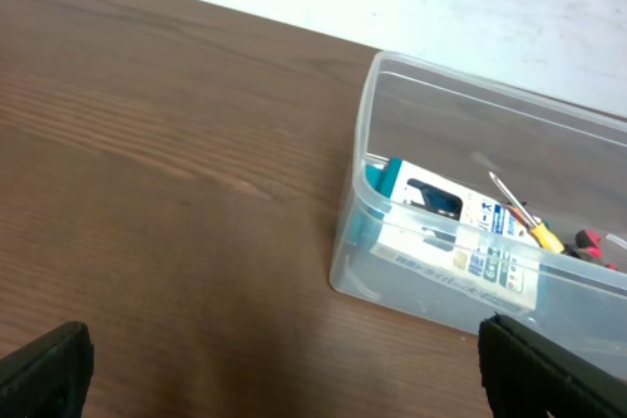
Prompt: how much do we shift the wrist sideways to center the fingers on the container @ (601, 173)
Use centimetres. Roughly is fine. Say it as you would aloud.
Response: twenty-six centimetres right

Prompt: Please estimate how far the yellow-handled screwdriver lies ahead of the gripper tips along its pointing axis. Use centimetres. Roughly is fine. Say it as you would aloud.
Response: eighteen centimetres

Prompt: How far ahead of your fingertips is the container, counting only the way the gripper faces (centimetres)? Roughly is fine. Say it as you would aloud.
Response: twenty-five centimetres

